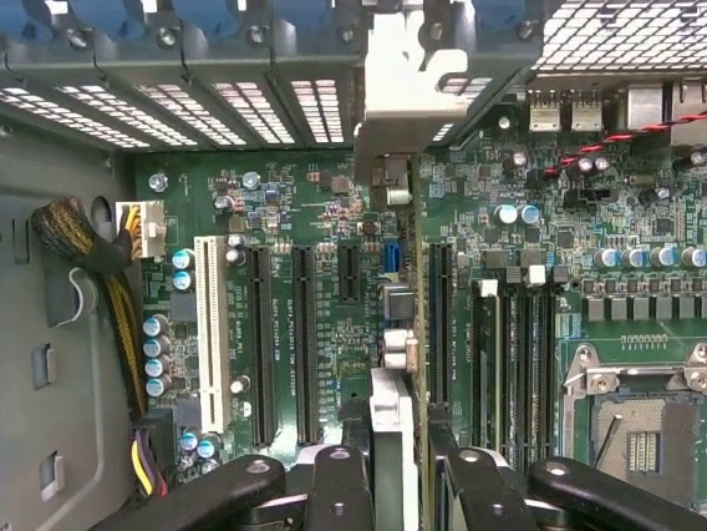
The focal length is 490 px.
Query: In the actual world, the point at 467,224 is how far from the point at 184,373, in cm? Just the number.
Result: 14.7
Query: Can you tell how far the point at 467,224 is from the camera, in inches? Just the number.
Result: 8.8
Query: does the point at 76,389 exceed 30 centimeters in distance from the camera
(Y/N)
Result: N
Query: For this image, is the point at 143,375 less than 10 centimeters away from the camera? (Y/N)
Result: N
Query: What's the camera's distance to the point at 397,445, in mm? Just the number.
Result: 133
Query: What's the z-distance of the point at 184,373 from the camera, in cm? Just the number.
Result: 22.8
